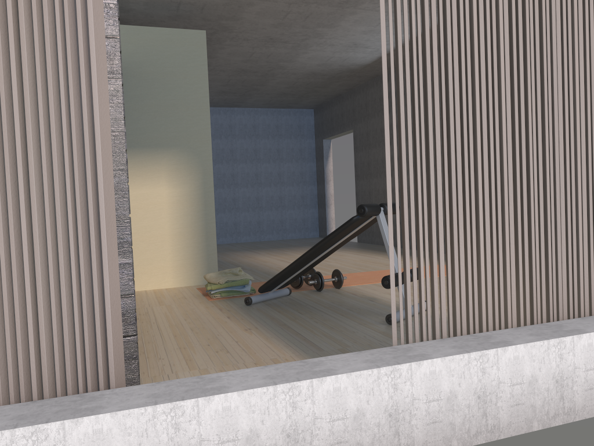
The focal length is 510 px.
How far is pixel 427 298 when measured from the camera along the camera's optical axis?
6.16ft

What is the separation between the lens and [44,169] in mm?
1446

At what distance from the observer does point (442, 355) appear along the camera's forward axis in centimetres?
167

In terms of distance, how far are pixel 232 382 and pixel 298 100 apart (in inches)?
354

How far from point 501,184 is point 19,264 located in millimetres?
1692

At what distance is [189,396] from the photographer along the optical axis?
4.62 feet

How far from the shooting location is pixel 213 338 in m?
3.04

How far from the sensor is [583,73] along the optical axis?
2.09 metres

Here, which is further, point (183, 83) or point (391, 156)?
point (391, 156)

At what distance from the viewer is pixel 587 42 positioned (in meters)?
2.10

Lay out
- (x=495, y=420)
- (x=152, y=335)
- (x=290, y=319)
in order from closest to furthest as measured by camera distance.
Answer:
(x=495, y=420)
(x=152, y=335)
(x=290, y=319)

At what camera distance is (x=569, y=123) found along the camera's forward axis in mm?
2087

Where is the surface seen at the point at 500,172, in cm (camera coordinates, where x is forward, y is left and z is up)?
(201, -79, 20)

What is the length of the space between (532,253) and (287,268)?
2.02 metres

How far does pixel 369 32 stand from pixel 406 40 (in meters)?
4.64

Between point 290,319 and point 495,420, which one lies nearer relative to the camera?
point 495,420

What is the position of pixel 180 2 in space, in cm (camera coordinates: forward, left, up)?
(499, 113, 214)

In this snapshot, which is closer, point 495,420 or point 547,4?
point 495,420

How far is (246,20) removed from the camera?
5552 millimetres

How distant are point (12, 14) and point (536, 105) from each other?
1843 millimetres

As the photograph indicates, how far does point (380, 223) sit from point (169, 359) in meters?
1.59

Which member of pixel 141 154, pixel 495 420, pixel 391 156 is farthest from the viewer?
pixel 391 156

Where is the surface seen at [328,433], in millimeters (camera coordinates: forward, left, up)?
(1527, -92, -624)
